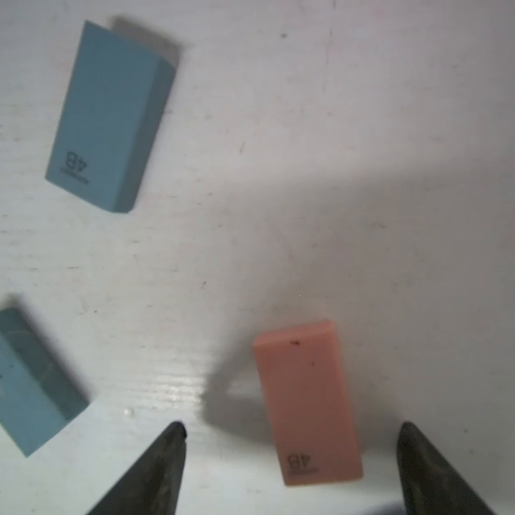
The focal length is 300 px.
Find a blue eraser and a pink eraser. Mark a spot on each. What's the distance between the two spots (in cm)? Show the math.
Blue eraser: pixel (121, 76), depth ≈ 8.4 cm
Pink eraser: pixel (298, 360), depth ≈ 8.9 cm
Offset in the image plane ≈ 8.9 cm
Depth offset = 8.9 - 8.4 = 0.5 cm
Total distance = √(offset in the image plane² + depth offset²) = √(8.9² + 0.5²) = 8.9 cm
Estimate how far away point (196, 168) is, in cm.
9.2
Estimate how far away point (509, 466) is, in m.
0.094
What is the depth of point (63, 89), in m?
0.094
